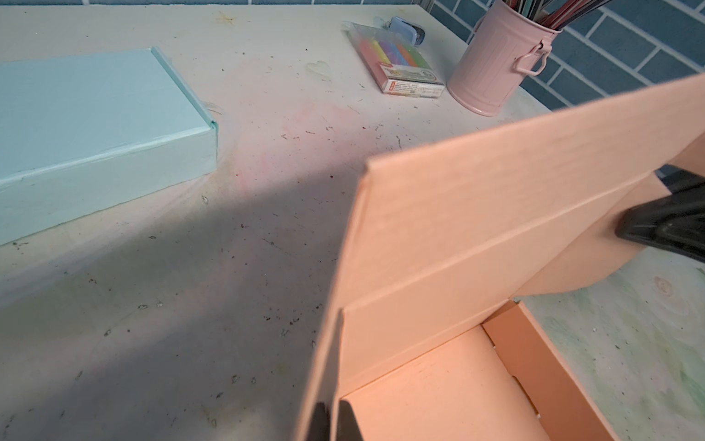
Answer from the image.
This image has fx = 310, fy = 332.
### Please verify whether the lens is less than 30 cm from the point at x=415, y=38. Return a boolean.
false

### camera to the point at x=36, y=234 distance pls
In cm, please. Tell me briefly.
The camera is 18.3 cm from the point at x=36, y=234.

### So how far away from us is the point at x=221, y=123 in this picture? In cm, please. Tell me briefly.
Somewhere near 29.7 cm.

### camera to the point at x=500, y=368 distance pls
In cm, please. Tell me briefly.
It's 23.9 cm away.

